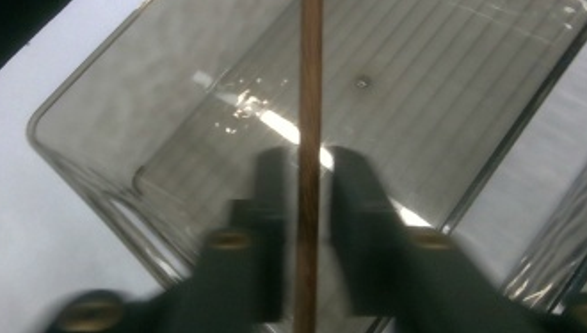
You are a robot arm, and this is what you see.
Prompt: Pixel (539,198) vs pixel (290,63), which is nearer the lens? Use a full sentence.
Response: In the depth comparison of pixel (539,198) and pixel (290,63), the closer one is pixel (539,198).

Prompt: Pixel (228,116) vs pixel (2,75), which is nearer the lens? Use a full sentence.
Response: In the depth comparison of pixel (228,116) and pixel (2,75), the closer one is pixel (228,116).

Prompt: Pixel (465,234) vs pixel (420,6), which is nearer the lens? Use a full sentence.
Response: In the depth comparison of pixel (465,234) and pixel (420,6), the closer one is pixel (465,234).

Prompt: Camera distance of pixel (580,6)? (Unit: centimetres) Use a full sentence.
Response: As far as I can tell, pixel (580,6) is 20.9 centimetres from the camera.

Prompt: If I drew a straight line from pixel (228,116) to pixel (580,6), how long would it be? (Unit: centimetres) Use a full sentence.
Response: In the real scene, pixel (228,116) and pixel (580,6) are separated by 19.9 centimetres, point to point.

